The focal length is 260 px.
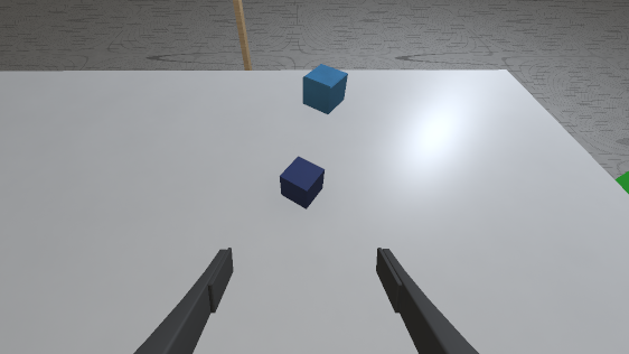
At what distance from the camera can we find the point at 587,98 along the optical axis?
1804 millimetres

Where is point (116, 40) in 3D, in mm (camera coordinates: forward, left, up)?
(2101, 1698, 1164)

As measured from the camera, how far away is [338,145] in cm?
33.3

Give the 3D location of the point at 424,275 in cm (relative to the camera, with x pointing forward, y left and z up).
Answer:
(23.5, -9.7, -8.7)

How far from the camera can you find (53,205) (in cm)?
25.7

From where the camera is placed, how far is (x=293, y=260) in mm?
236

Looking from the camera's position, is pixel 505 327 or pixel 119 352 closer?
pixel 119 352

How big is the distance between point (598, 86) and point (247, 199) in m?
2.676

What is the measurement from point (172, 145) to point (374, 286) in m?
0.286

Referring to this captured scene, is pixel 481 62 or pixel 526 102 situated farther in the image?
pixel 481 62

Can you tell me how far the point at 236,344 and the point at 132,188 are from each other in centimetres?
20.1

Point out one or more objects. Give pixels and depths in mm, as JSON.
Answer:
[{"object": "block", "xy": [324, 89], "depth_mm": 342}, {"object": "cube", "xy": [301, 182], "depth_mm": 251}]

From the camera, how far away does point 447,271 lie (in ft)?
0.781

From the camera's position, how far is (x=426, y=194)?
0.291 metres

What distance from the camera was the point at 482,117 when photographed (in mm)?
381

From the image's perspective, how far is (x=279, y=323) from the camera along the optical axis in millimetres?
204

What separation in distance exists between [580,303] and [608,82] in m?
2.630
